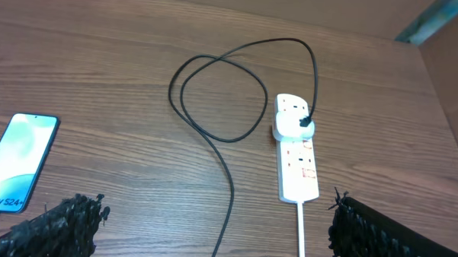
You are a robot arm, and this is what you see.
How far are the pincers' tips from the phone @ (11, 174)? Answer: Roughly 42.8 centimetres.
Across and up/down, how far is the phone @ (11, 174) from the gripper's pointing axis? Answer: Left 32.0 centimetres and down 16.3 centimetres.
